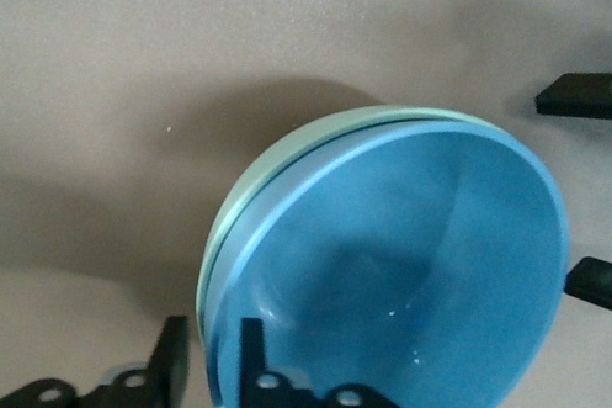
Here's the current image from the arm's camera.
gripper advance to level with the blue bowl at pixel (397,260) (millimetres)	46
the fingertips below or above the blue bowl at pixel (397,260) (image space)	below
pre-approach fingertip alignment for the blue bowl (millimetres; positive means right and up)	[+77, +24]
